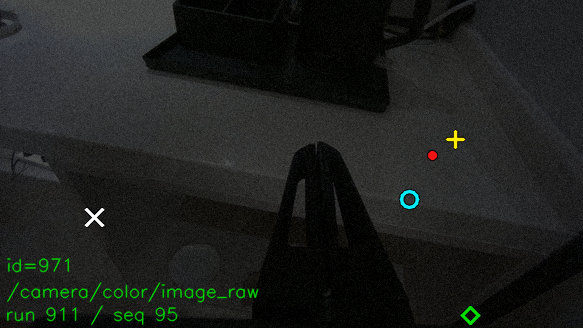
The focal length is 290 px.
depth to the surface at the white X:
42.4 cm
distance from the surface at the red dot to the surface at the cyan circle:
8.8 cm
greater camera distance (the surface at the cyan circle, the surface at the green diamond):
the surface at the green diamond
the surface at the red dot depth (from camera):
35.0 cm
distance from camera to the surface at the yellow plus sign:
37.9 cm
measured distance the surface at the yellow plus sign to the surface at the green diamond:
26.8 cm
